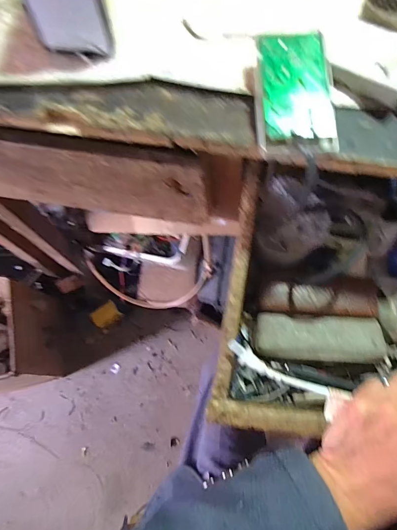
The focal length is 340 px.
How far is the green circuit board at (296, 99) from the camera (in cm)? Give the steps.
Edges: (293, 34), (301, 148)
Physical size ≈ 9.9 cm
Apparent size = sqrt((301 - 293)^2 + (148 - 34)^2) = 114 px
Depth = focal length * physical size / apparent size = 340 * 9.9 / 114 = 29.5 cm
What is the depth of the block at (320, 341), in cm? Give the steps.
Edges: (253, 336), (387, 344)
Physical size ≈ 16.0 cm
Apparent size = sqrt((387 - 253)^2 + (344 - 336)^2) = 134 px
Depth = focal length * physical size / apparent size = 340 * 16.0 / 134 = 40.6 cm
